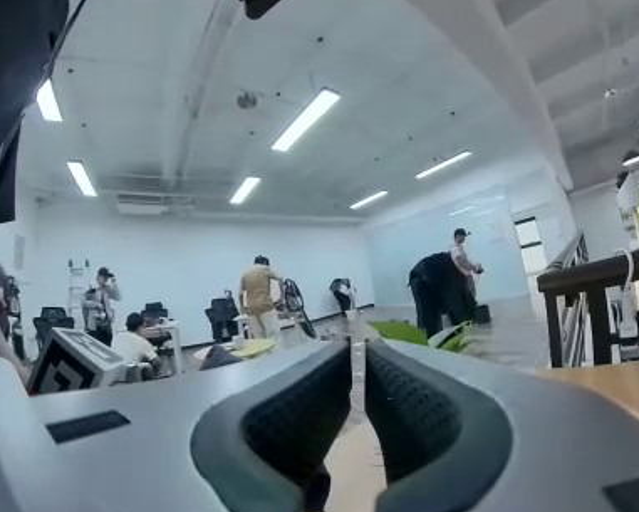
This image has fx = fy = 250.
(1) Would you say the spot at pixel column 388, row 81 lies more than 5 ft from where the camera is?
Solution: yes
(2) distance from camera to the spot at pixel column 183, row 49? [feet]
Solution: 6.0 ft
(3) Estimate how far from the lens the spot at pixel column 537, row 14 is. [feet]
Solution: 4.3 ft
(4) ok so the spot at pixel column 233, row 10 and the spot at pixel column 332, row 42, which one is further away from the camera in this shot
Solution: the spot at pixel column 332, row 42
(5) Tell me whether the spot at pixel column 197, row 96 is closer to the camera than the spot at pixel column 255, row 42.
Solution: no
(6) what is distance between the spot at pixel column 183, row 49 and the spot at pixel column 537, row 14
[feet]
Solution: 12.5 ft
